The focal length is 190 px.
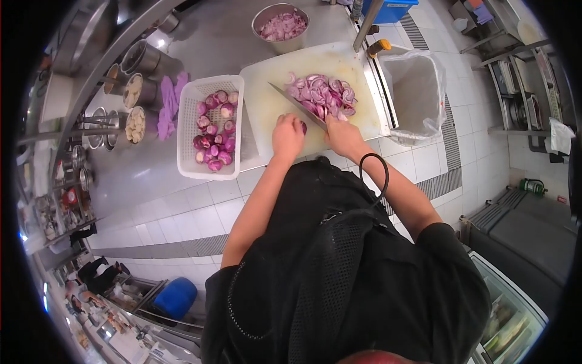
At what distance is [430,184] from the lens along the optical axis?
1.352 m

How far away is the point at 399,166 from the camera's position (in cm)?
134.9

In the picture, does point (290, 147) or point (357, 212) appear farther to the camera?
point (290, 147)

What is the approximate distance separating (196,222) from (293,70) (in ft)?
5.363

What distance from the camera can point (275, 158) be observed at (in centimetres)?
45.4

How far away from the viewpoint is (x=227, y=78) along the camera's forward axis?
18.34 inches

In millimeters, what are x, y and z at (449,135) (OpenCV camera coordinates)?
(1337, -388, 1237)

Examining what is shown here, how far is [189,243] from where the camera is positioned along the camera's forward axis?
1.620m

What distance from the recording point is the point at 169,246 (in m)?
1.607

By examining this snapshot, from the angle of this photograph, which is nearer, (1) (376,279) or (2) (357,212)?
(1) (376,279)

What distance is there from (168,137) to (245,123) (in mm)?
350

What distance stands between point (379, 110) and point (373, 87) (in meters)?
0.084

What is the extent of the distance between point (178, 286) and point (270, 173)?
6.382ft

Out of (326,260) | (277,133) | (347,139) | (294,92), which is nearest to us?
(326,260)

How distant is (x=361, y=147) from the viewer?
1.370 ft

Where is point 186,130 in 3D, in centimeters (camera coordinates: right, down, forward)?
(-37.9, -16.2, 52.6)

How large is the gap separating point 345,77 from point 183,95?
521 mm

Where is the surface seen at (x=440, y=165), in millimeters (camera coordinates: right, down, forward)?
(1233, -112, 1287)

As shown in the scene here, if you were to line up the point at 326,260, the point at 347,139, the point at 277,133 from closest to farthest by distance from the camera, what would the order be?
the point at 326,260 → the point at 347,139 → the point at 277,133

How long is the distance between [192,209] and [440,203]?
2.322m

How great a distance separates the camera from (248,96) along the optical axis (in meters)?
0.530

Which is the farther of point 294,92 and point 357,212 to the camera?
point 294,92

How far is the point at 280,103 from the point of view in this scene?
1.735 ft
